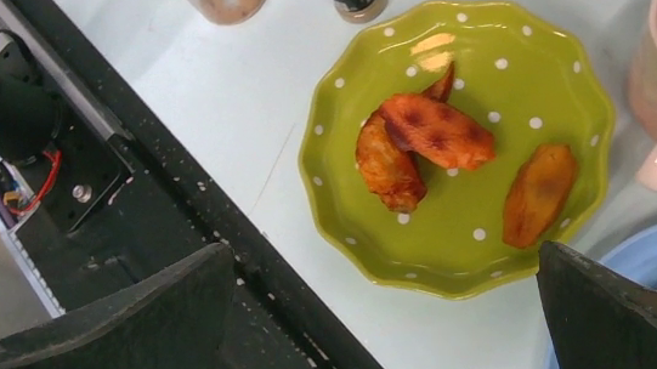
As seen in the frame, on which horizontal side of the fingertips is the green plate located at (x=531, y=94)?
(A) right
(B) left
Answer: A
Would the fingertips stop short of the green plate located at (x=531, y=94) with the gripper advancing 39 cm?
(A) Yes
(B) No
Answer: B
